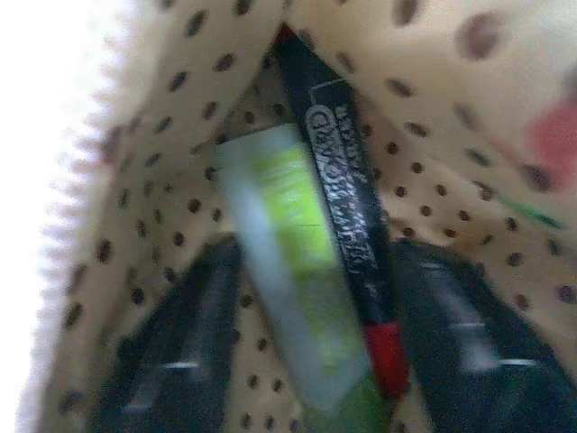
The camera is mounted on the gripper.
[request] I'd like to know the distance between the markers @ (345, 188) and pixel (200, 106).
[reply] 4.7cm
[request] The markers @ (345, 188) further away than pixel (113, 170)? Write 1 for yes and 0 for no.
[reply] 1
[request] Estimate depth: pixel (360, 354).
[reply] 11.0cm
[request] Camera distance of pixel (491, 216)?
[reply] 10.4cm
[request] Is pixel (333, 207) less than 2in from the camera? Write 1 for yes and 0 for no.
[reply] 0
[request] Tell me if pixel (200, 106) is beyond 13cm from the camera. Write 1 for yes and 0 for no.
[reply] 0
